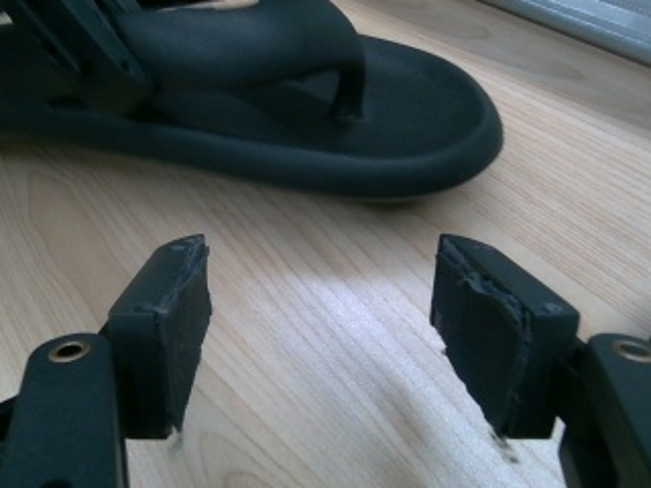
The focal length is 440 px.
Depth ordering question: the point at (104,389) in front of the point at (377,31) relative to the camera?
yes

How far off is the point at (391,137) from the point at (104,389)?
13.5 cm

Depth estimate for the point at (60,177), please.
20.4 cm

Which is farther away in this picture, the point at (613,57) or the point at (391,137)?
the point at (613,57)

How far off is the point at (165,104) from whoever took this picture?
16.4 cm

